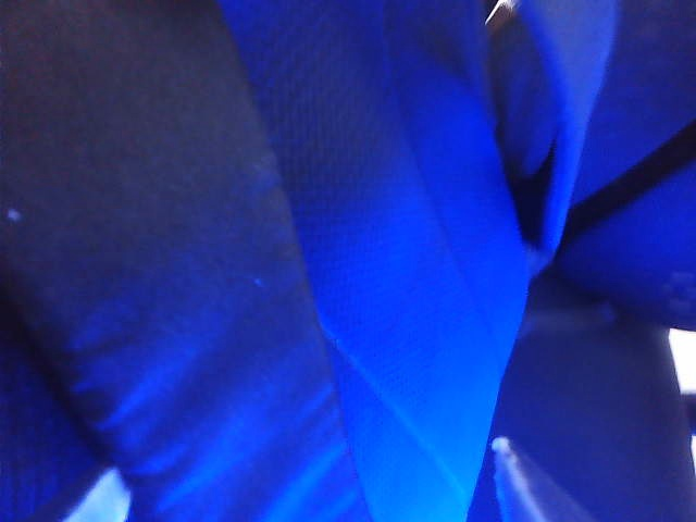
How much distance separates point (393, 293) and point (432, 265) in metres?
0.04

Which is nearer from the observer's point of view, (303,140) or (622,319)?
(303,140)

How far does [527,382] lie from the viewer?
517 millimetres

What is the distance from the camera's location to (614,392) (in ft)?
1.79

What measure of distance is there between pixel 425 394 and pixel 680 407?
0.46 m

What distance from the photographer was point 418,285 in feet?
0.82

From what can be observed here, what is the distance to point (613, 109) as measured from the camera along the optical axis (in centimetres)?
38.8

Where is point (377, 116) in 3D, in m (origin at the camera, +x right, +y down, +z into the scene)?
(0.008, -0.060, 0.203)

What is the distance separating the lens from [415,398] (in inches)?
9.91

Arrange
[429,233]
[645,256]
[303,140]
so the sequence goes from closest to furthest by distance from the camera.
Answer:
1. [303,140]
2. [429,233]
3. [645,256]

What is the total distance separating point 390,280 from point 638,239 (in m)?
0.38

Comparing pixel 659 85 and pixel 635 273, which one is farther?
pixel 635 273

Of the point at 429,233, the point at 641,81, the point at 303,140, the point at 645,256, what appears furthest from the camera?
the point at 645,256

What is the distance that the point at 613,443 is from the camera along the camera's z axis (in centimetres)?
51.6

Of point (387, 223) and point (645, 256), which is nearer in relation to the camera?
point (387, 223)

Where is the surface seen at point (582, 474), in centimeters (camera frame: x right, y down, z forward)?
(22.2, 20.9, 48.9)

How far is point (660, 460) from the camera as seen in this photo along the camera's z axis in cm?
52.0

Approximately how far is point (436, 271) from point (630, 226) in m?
0.32

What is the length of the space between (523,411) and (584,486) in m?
0.09

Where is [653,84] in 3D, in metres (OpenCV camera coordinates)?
(0.221, -0.133, 0.371)

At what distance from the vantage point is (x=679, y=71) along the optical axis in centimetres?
36.1

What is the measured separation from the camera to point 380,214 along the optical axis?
0.691 feet

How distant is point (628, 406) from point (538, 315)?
0.14 metres
